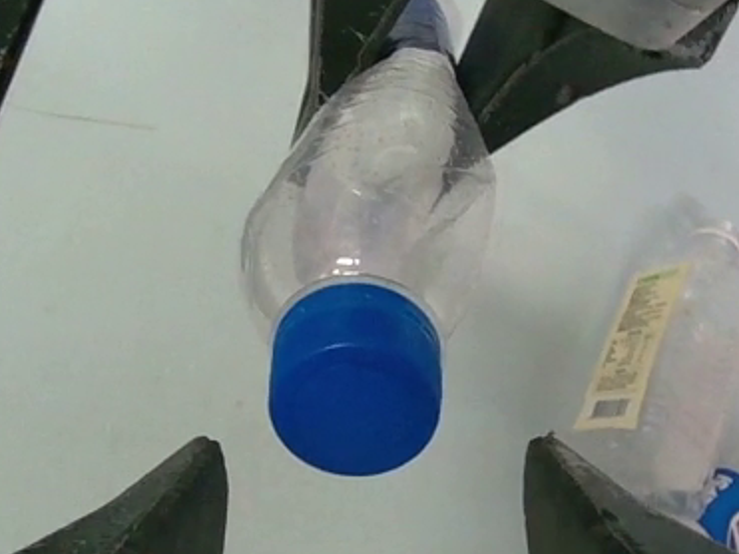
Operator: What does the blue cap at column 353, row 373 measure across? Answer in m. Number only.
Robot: 0.028
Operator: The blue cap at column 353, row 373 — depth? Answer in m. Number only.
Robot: 0.138
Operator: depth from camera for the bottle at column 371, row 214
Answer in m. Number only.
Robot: 0.164
